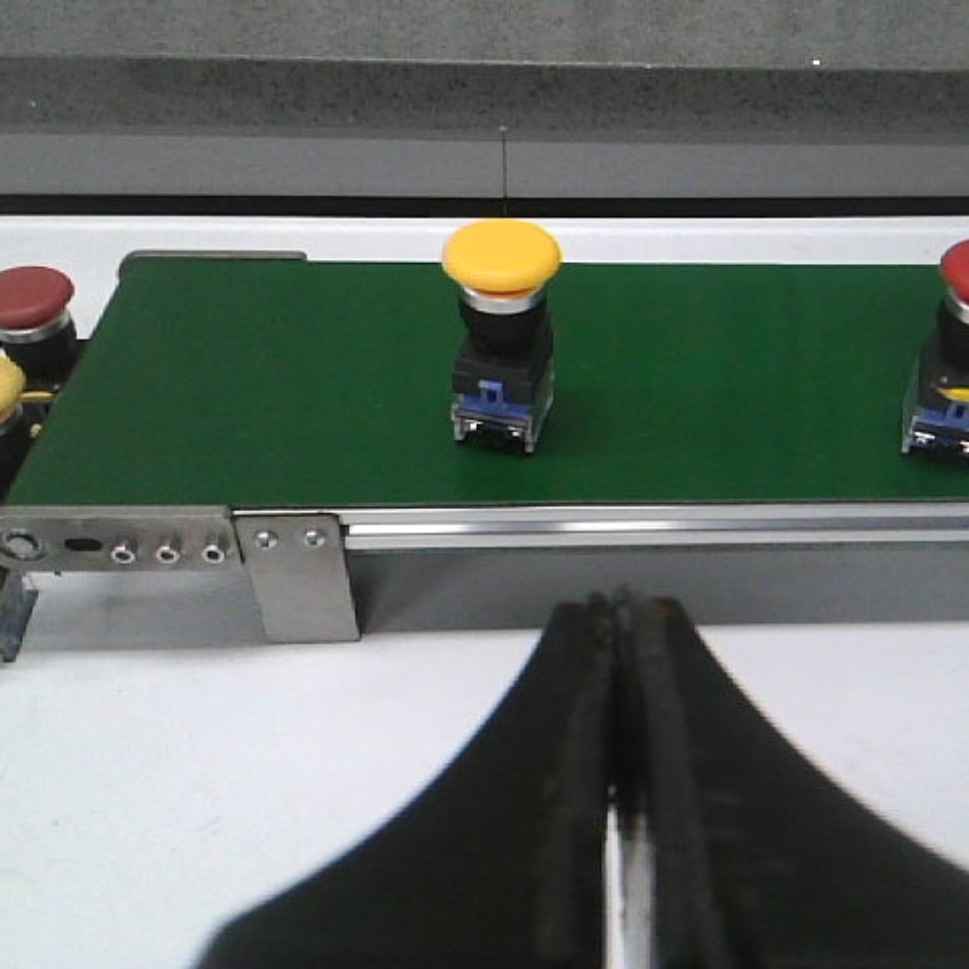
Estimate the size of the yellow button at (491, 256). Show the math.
Actual size ≈ 3.7 cm
Edges: (443, 256), (560, 256)
Apparent size = 560 − 443 = 117 px
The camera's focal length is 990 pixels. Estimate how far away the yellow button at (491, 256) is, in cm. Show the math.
Depth = focal length × actual size / apparent size = 990 × 3.7 / 117 = 31.3 cm
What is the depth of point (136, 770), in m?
0.333
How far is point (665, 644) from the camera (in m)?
0.105
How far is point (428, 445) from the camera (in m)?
0.356
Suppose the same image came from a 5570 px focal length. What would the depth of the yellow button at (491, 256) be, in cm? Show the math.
Depth = focal length × actual size / apparent size = 5570 × 3.7 / 117 = 176.1 cm
